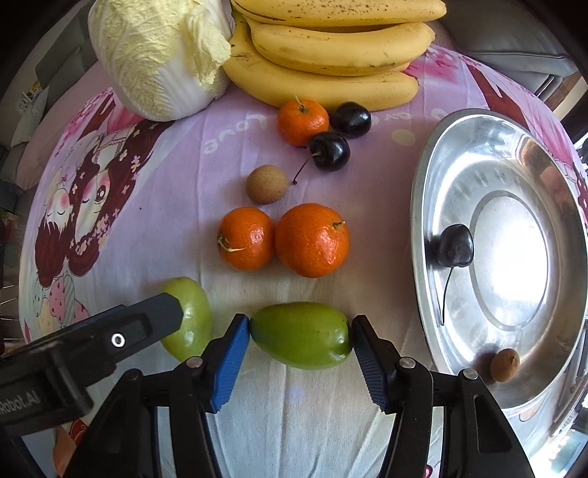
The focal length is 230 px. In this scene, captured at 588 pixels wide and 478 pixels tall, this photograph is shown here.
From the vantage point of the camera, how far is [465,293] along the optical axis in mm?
119

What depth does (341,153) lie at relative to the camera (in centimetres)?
12.5

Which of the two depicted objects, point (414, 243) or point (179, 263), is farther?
point (179, 263)

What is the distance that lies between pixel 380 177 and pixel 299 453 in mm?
197

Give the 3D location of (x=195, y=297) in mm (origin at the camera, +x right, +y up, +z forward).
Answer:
(-57, -21, 115)

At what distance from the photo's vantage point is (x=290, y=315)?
0.106 meters

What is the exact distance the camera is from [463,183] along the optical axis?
0.129 metres

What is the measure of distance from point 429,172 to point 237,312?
143 mm

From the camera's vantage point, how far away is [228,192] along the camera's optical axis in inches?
5.78

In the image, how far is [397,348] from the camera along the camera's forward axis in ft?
0.393

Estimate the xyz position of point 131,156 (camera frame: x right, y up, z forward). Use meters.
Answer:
(-0.175, 0.107, 0.170)

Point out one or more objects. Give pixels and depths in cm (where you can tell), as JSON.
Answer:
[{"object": "cherry", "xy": [454, 246], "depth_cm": 10.9}, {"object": "small orange", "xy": [301, 121], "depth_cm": 12.8}, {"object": "steel plate", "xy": [441, 154], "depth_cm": 11.3}, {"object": "brown longan", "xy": [266, 184], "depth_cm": 12.7}, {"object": "cartoon-print cloth", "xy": [110, 177]}, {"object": "green fruit", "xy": [301, 335], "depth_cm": 10.1}]

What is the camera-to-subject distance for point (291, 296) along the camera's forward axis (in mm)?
133

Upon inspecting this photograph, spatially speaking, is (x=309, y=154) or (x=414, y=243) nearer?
(x=414, y=243)

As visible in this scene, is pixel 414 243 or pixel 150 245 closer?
pixel 414 243

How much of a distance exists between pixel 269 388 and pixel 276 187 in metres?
0.123

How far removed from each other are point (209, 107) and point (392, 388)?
24.3 cm

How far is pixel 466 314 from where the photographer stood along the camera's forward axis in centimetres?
11.7
